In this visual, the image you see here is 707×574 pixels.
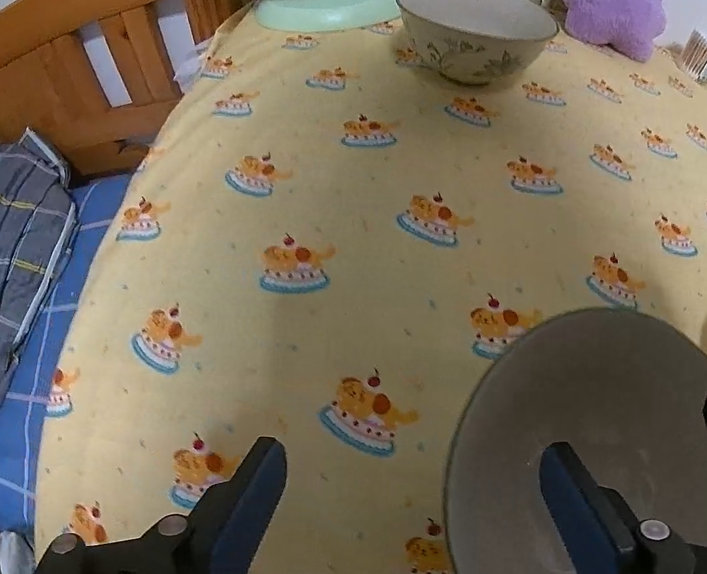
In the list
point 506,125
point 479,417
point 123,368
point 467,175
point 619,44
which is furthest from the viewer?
point 619,44

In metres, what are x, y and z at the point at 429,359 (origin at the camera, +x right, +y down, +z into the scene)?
(0.037, 0.035, 0.193)

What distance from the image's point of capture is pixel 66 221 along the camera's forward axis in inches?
24.36

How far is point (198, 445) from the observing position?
6.96 inches

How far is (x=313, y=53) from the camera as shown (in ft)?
1.10

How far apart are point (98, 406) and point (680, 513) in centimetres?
28.1

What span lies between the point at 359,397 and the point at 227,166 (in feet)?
0.58

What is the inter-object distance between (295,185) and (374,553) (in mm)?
209

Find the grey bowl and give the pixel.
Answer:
(599, 469)

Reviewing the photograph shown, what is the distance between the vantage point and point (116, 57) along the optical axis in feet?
1.72

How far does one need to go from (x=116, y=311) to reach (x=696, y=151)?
1.620 ft

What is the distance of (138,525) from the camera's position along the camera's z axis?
0.513ft

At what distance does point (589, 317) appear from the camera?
12.2cm

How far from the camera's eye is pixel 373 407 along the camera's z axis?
0.18 m

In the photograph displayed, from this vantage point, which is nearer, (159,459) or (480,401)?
(480,401)

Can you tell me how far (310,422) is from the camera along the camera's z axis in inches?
7.12

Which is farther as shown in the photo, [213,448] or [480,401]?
[213,448]

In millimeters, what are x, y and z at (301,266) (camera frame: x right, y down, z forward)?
(-28, -11, 222)
